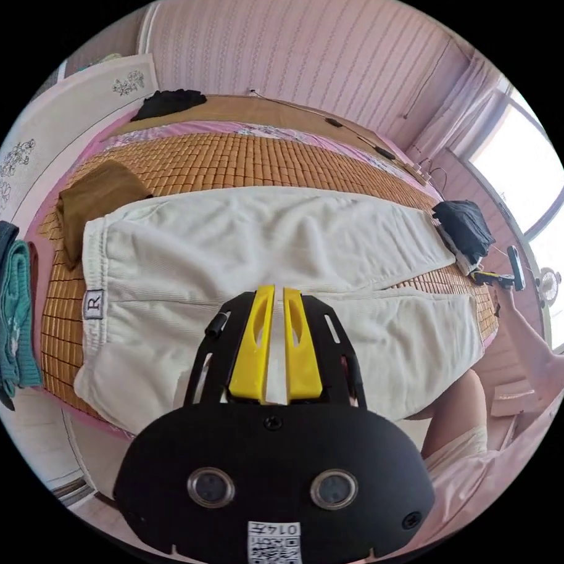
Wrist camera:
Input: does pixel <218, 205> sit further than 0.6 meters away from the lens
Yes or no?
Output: No.
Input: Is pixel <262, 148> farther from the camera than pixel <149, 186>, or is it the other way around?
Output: Pixel <262, 148>.
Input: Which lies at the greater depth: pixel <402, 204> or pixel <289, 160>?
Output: Pixel <402, 204>.
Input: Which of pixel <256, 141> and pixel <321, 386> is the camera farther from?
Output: Pixel <256, 141>.
